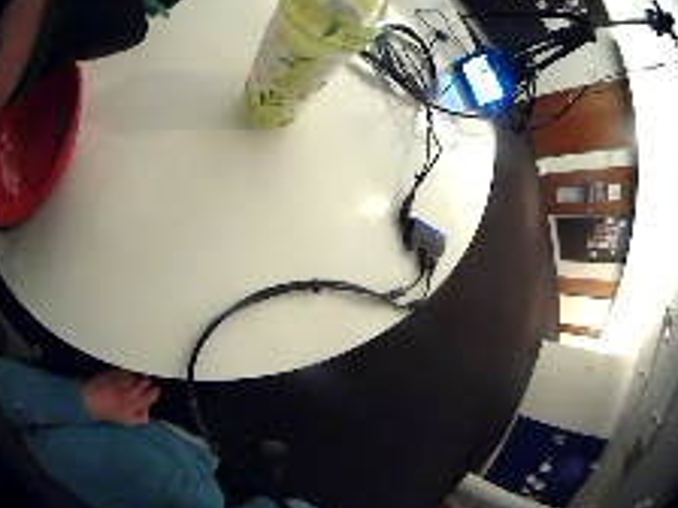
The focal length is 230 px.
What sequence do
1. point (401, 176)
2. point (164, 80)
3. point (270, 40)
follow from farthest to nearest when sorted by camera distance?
point (401, 176) > point (164, 80) > point (270, 40)

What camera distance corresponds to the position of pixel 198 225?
19.3cm

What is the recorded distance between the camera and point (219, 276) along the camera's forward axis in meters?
0.205

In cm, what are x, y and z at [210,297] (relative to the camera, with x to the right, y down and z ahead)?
(-12.2, 4.3, 20.0)

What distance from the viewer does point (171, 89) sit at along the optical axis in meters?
0.163

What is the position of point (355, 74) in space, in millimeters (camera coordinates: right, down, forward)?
(23, -269, 279)

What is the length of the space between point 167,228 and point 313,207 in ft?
0.496

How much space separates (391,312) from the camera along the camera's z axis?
32.0 cm

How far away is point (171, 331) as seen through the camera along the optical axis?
0.594 feet

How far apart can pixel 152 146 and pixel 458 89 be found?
556mm

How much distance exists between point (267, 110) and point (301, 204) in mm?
103

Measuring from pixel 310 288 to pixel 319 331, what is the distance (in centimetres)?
5.9

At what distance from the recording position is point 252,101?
18.0cm

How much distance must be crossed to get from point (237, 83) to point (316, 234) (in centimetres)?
19.6

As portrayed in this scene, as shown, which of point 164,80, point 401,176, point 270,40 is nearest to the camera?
point 270,40

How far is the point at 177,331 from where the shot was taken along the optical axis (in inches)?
7.24

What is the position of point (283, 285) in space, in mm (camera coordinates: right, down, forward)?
(-56, 32, 226)

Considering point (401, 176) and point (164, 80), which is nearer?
point (164, 80)

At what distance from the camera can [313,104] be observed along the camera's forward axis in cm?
24.8

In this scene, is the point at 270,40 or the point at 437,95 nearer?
the point at 270,40

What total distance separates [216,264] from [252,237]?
4.4cm

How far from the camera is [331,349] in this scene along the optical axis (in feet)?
0.893

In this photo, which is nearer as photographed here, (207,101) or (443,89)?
(207,101)
